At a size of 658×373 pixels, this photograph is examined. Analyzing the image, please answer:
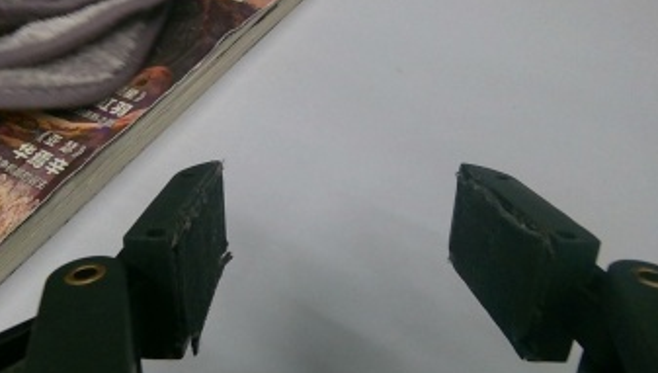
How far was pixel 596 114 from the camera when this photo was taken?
0.671 feet

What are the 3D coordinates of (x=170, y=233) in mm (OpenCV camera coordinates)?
(-26, 8, 67)

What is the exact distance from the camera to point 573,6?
0.872ft

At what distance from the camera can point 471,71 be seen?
0.216m

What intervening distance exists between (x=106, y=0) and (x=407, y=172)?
0.149 meters

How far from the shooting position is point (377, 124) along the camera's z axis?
0.186 metres

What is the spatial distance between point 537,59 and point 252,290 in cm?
19.1

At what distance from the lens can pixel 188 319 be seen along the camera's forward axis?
0.235ft

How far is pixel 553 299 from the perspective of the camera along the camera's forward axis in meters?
0.074

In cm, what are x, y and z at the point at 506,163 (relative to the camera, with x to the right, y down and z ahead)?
(7.3, -1.0, 18.0)

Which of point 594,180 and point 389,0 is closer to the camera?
point 594,180

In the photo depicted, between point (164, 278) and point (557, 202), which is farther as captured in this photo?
point (557, 202)

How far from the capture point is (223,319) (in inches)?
5.03

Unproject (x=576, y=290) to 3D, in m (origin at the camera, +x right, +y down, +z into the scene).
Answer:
(0.041, 0.017, 0.073)

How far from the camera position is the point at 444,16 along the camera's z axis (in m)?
0.246

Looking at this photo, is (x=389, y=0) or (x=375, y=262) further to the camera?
(x=389, y=0)

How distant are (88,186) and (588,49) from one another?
256 millimetres

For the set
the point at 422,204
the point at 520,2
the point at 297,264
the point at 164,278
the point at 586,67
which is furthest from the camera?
the point at 520,2

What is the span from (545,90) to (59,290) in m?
0.219

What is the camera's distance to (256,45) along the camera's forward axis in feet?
0.696

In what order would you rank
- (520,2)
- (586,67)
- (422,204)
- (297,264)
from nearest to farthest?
(297,264) < (422,204) < (586,67) < (520,2)

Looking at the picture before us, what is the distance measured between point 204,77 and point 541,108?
156 mm

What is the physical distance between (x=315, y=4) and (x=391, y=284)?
0.171 m
